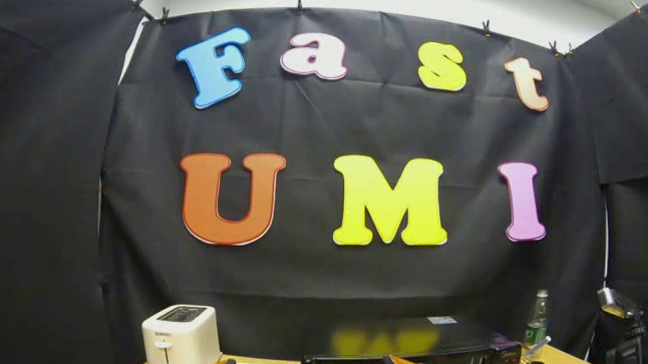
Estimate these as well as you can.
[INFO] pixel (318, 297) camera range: 78.7cm.
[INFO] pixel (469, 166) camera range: 91.6cm.
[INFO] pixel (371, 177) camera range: 89.4cm.
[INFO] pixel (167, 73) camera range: 95.7cm.
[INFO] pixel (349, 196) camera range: 87.5cm.
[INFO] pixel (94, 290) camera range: 72.2cm.
